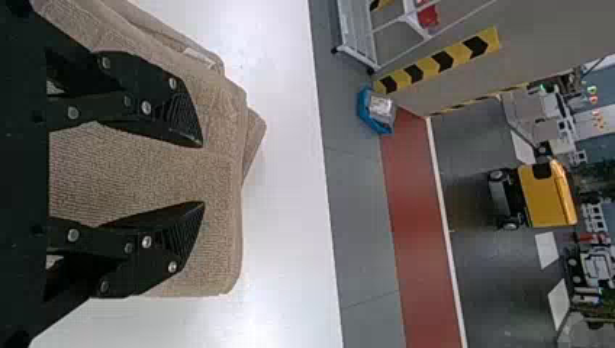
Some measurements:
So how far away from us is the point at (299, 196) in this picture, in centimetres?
approx. 36.9 centimetres
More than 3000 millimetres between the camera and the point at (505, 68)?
no
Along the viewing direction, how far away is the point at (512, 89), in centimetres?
approx. 231.6 centimetres
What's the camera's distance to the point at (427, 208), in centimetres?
approx. 245.2 centimetres
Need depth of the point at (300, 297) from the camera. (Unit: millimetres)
approx. 340 millimetres
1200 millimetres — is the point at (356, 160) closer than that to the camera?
no
